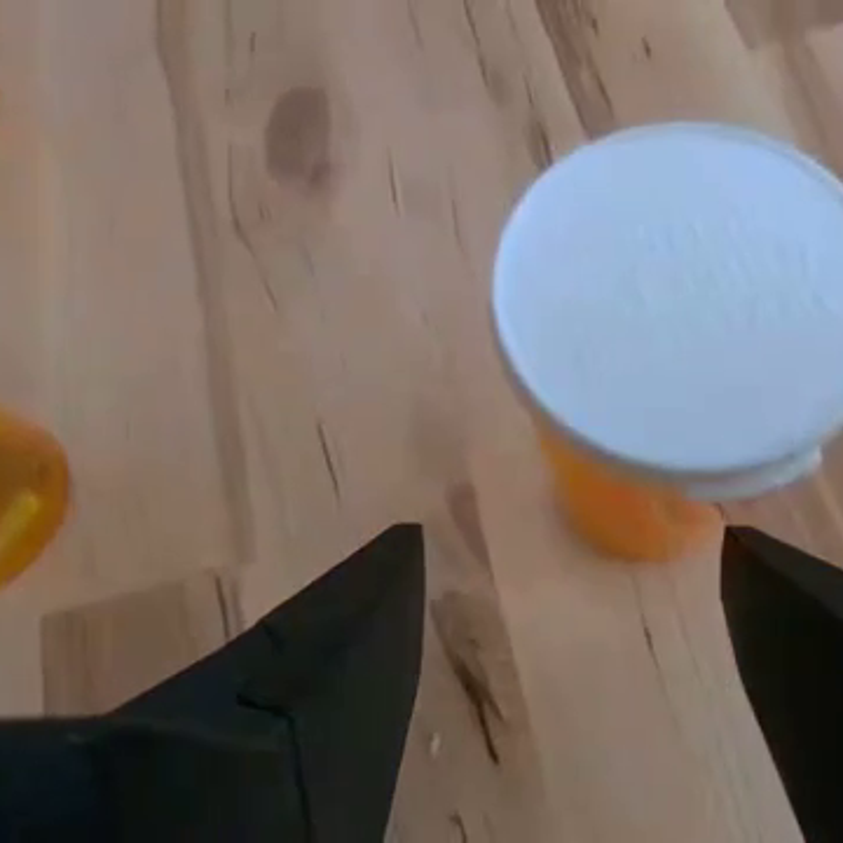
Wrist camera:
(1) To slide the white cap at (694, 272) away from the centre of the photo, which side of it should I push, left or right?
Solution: Left.
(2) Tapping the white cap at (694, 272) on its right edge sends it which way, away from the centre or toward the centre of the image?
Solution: Toward the centre.
